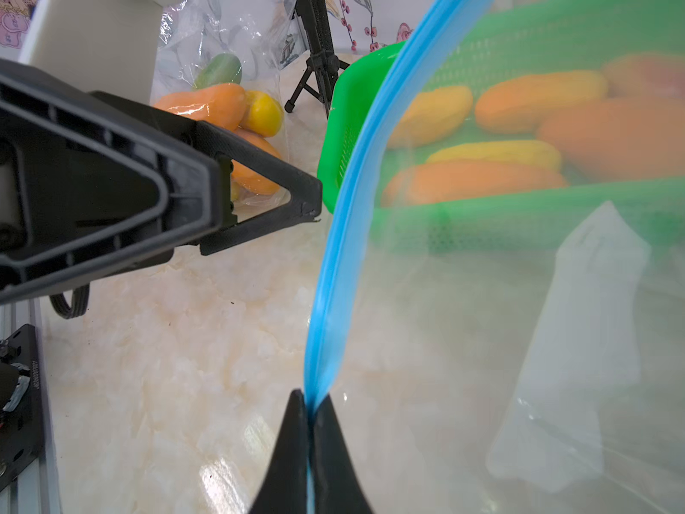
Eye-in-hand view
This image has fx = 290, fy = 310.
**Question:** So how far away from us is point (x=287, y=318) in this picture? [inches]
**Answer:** 12 in

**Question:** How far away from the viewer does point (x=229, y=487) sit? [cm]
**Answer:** 23 cm

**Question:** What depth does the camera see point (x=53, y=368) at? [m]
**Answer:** 0.33 m

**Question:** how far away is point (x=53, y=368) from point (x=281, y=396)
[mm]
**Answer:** 318 mm

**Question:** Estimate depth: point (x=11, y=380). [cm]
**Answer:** 30 cm

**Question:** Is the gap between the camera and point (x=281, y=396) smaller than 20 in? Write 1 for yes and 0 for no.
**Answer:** 1

